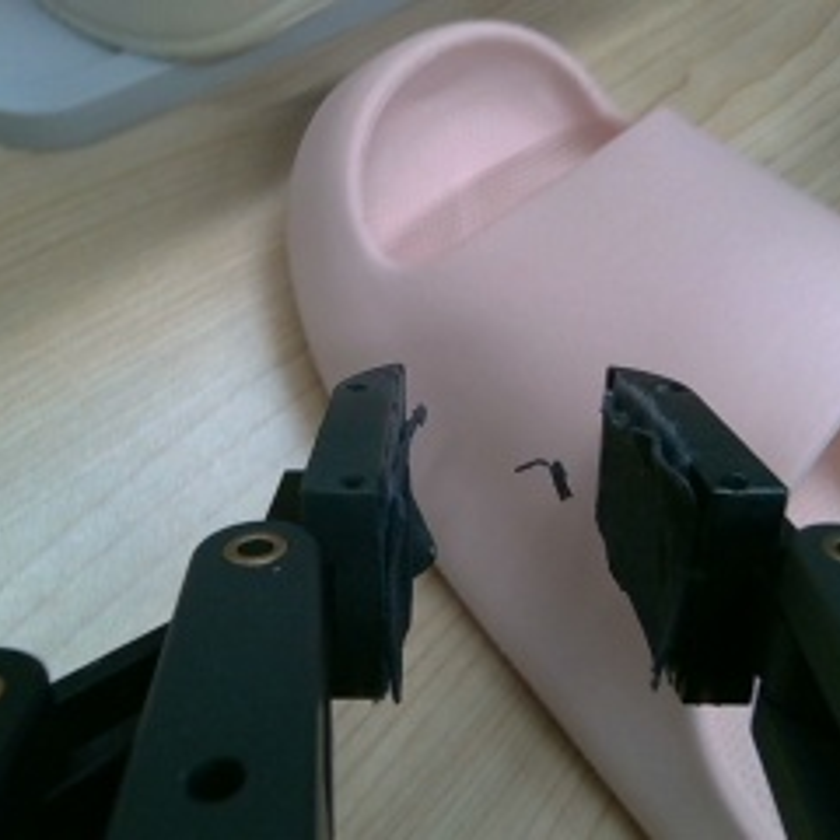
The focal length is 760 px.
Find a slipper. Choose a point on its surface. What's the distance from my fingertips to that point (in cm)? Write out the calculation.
Where the fingertips would meet: at (495, 470), depth ≈ 11.4 cm
Slipper: at (540, 239), depth ≈ 14.7 cm
Forward = object depth - fingertip depth = 14.7 - 11.4 = 3.3 cm
Right of the fingertips ≈ 1.2 cm
Down from the fingertips ≈ -4.2 cm
Straight-line distance = √(forward² + right² + down²) = √(3.3² + 1.2² + (-4.2)²) = 5.5 cm
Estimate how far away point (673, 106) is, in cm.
26.5
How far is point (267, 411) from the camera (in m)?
0.171
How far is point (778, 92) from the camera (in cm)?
29.0
